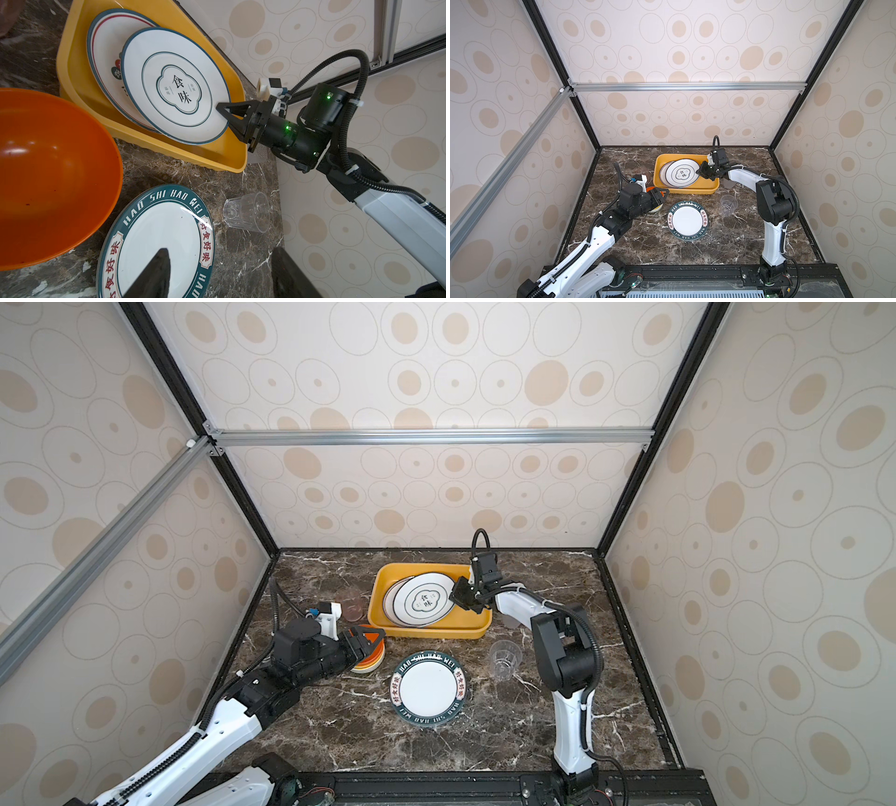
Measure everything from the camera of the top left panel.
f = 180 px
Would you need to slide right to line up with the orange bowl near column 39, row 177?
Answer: No.
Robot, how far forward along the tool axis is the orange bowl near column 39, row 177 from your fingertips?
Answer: 75 mm.
